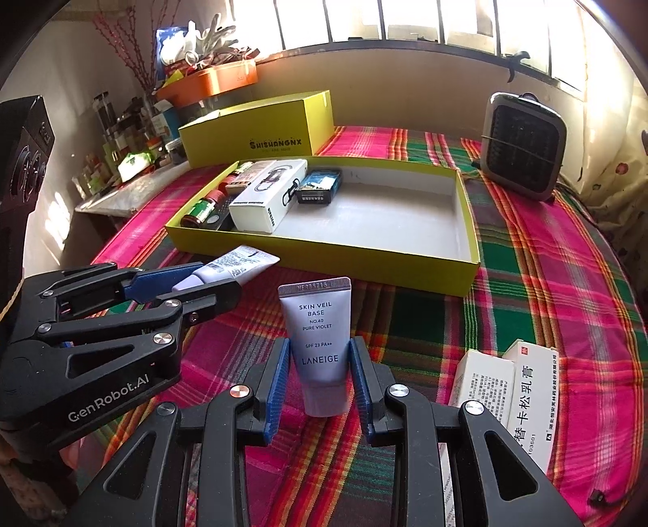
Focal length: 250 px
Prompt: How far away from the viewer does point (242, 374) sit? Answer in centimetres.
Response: 14 centimetres

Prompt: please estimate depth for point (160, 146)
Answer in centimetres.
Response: 54 centimetres

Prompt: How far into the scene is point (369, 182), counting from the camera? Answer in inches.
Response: 11 inches

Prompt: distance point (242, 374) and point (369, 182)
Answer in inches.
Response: 9 inches

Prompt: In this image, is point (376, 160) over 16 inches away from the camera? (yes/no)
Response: No

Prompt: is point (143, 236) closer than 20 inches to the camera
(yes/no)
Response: Yes

